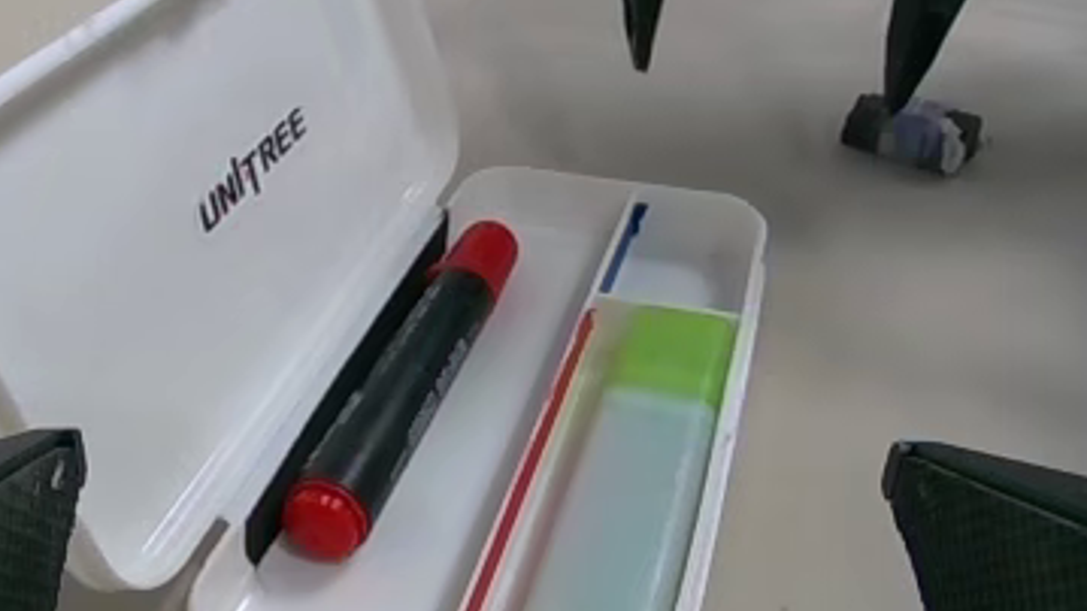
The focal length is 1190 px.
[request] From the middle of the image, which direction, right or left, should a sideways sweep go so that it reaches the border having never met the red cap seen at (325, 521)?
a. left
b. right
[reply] b
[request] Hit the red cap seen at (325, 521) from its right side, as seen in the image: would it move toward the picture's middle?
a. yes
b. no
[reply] b
